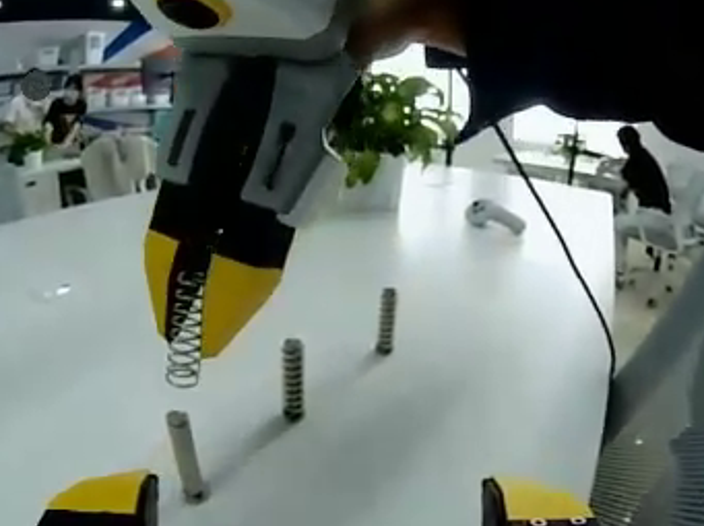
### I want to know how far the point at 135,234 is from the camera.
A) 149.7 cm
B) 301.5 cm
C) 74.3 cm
C)

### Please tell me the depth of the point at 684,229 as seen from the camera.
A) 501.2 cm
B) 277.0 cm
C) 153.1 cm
B)

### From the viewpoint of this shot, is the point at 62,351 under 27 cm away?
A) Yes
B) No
B)

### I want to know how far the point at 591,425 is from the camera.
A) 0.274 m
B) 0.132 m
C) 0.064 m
A)

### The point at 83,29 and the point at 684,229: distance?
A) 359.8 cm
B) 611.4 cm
B)

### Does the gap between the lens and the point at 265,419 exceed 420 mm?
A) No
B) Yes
A)

